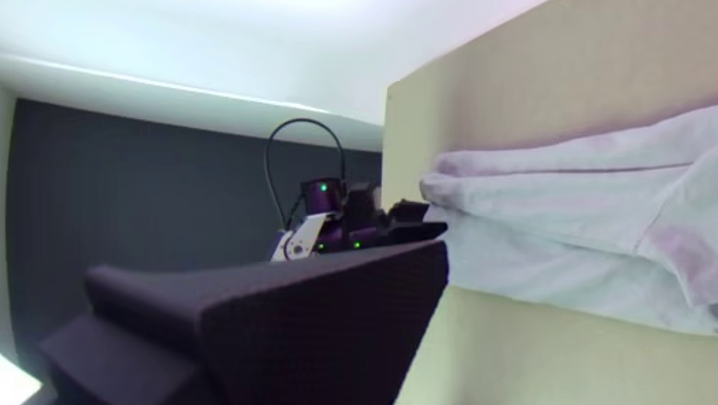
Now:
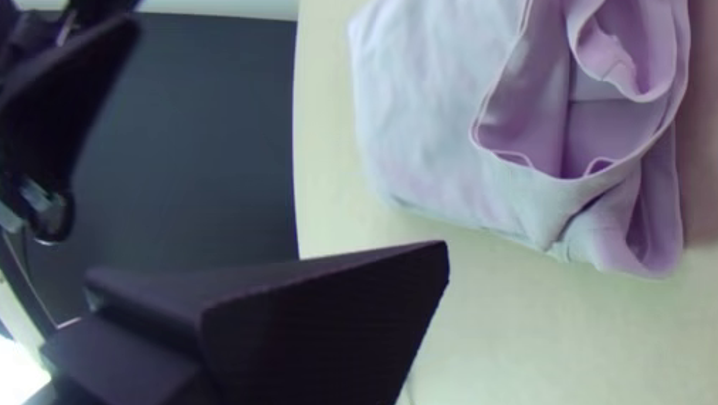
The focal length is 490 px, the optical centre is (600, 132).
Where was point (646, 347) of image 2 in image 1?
[681, 379]
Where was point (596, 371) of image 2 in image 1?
[651, 401]
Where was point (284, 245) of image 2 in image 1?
hidden
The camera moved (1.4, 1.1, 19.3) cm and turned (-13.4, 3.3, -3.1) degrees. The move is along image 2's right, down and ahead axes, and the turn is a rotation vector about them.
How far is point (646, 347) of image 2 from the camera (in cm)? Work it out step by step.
Same point in image 1: (681, 379)
Lens distortion: too large to triangulate
Depth ≈ 24.4 cm
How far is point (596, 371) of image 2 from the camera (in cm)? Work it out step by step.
Same point in image 1: (651, 401)
Lens distortion: too large to triangulate
Depth ≈ 26.7 cm
